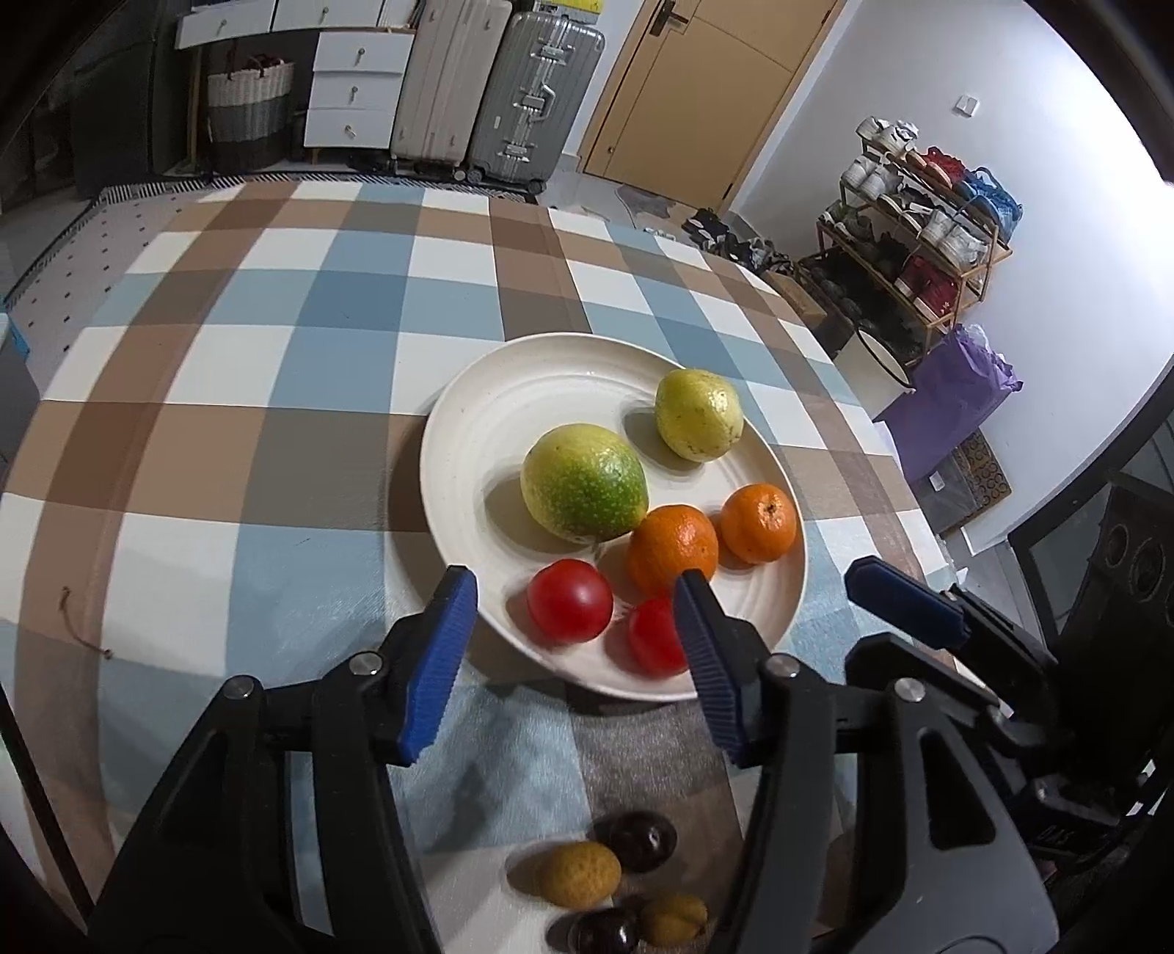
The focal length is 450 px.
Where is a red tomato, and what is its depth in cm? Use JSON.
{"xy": [569, 597], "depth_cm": 15.2}
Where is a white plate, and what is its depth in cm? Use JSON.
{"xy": [532, 385], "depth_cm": 23.7}
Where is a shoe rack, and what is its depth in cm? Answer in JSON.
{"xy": [882, 210], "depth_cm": 113.1}
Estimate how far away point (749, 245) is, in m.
1.73
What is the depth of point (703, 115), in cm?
177.2
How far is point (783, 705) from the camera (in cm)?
6.5
